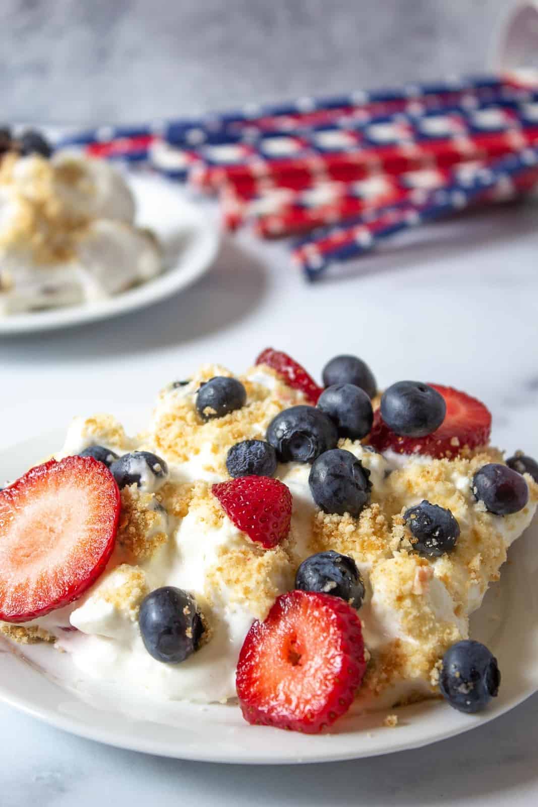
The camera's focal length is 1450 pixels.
**Quick one: depth of the strawberry slice with white core at 447,436? A rough figure will do. Reply in plain English.**
Relative to the camera, the strawberry slice with white core at 447,436 sits at a depth of 13 inches.

**How much distance separates the camera from the point at 81,579? A rough figure will do. Reply in plain English.**
The scene depth at the point at 81,579 is 12 inches.

**Taking 20 inches as the threshold, is the sliced strawberry at 302,664 beyond it from the camera? (yes/no)**
No.

**Find the distance between the blueberry at 469,676 and the camera. A rough figure will do. Reply in plain English.**
Seen from the camera, the blueberry at 469,676 lies at a depth of 11 inches.

**Depth reading at the dark blue berry at 170,625? A rough figure will do. Reply in plain English.**
The scene depth at the dark blue berry at 170,625 is 11 inches.

**I'd like the distance from the camera to the point at 454,511. A rough figure will do. Reply in plain English.**
The scene depth at the point at 454,511 is 12 inches.

